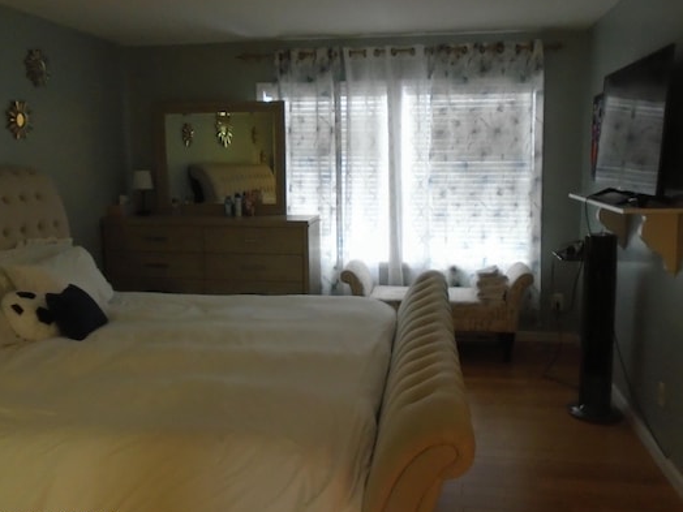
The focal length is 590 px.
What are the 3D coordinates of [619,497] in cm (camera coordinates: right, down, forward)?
(121, 104, 257)

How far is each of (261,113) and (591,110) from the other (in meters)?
2.45

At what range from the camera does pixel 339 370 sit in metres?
2.15

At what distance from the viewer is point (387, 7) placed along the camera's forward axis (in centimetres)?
352

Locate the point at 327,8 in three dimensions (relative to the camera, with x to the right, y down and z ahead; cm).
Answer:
(-8, -152, 356)

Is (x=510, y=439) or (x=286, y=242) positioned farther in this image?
(x=286, y=242)

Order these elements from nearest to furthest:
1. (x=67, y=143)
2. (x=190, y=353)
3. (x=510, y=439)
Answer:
(x=190, y=353) → (x=510, y=439) → (x=67, y=143)

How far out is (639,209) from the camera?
244cm

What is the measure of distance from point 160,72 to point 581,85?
3276mm

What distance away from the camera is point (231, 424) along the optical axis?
174 centimetres

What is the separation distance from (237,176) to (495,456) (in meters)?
2.82

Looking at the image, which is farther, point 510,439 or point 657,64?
point 510,439

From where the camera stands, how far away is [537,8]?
142 inches

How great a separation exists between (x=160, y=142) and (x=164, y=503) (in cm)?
364

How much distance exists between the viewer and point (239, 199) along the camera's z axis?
14.9 feet

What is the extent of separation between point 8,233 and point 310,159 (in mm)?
2170

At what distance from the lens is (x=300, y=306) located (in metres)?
3.03

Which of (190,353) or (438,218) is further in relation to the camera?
(438,218)

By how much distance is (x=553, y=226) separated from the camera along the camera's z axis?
176 inches

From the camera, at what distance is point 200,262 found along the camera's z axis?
427 centimetres

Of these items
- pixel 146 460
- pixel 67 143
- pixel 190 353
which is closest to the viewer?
pixel 146 460

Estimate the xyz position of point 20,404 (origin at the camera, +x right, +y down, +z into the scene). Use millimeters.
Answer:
(-1052, 486, 1956)

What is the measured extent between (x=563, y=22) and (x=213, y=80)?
8.71ft
